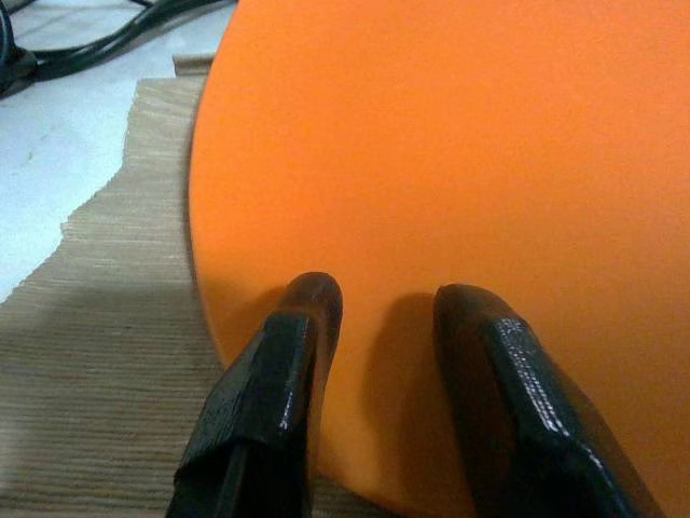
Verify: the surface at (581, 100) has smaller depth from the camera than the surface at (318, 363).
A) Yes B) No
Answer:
B)
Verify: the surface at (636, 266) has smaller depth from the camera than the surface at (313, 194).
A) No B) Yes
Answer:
B)
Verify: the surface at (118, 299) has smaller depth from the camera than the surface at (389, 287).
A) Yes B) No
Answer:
B)
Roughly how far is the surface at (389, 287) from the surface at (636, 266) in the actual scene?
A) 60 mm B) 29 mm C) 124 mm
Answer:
A)
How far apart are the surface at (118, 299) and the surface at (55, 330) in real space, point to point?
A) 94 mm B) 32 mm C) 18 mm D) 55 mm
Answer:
C)
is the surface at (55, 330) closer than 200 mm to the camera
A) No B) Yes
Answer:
B)
